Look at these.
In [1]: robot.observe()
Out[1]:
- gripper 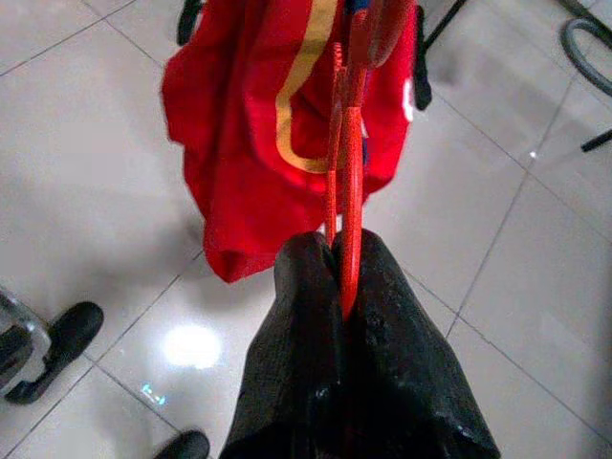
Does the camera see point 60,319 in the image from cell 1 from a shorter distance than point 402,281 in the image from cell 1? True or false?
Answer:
false
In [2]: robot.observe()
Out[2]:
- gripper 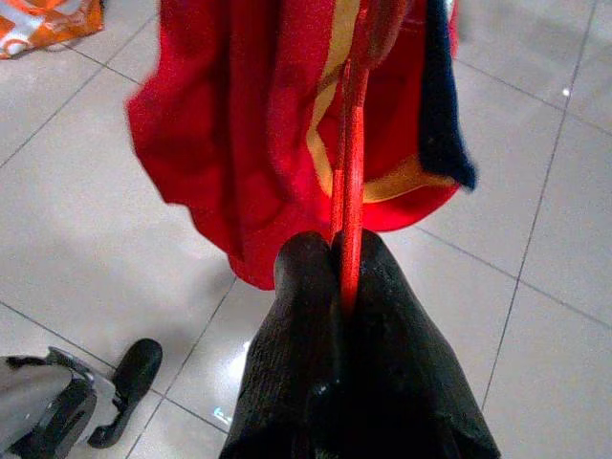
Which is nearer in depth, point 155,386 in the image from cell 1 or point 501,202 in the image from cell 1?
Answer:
point 155,386 in the image from cell 1
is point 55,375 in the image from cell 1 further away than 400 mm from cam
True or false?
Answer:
true
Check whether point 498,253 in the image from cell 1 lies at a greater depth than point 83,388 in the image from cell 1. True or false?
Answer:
true
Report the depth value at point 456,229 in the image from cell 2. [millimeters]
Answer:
859 mm
